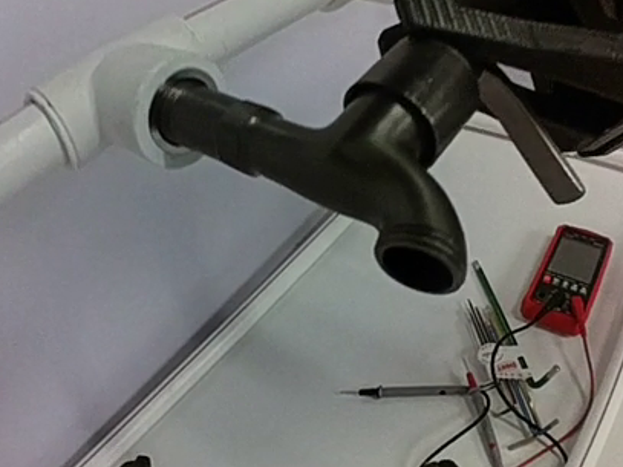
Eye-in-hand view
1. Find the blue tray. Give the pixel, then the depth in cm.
I don't see a blue tray.
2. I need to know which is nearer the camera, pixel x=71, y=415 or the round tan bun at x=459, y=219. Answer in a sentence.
I can't tell, because I don't see any round tan bun.
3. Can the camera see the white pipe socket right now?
Yep
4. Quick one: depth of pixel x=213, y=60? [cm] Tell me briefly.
Estimated at 19.2cm.
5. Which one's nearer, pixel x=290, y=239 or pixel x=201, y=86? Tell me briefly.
pixel x=201, y=86
